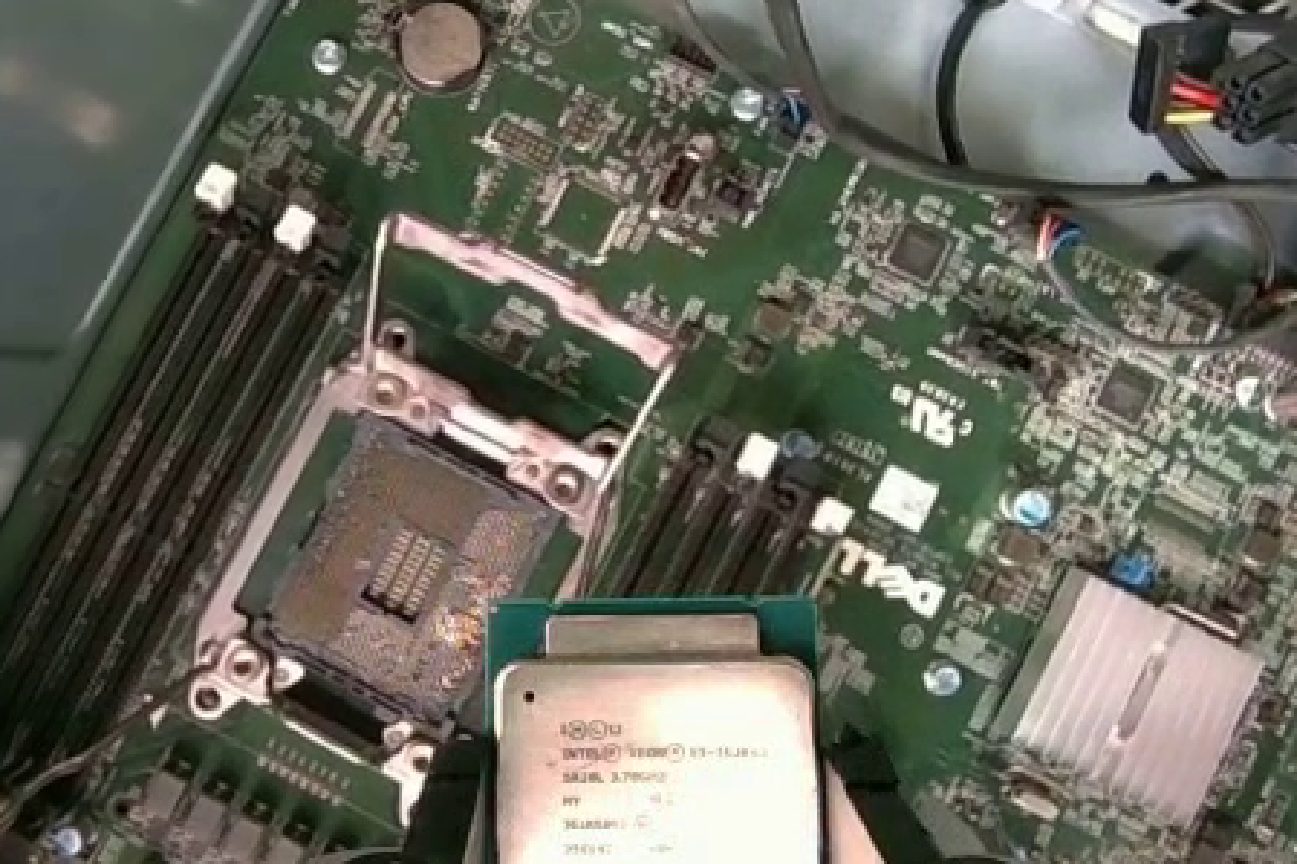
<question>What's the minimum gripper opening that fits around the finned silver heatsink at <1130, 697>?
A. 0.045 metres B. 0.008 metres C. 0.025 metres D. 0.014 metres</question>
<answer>A</answer>
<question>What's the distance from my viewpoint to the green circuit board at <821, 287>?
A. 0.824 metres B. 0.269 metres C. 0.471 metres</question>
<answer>B</answer>
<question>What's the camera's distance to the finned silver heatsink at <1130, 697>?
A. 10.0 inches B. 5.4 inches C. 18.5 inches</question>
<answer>A</answer>
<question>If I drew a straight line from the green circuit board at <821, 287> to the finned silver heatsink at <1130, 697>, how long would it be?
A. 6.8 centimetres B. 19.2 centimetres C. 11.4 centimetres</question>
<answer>C</answer>
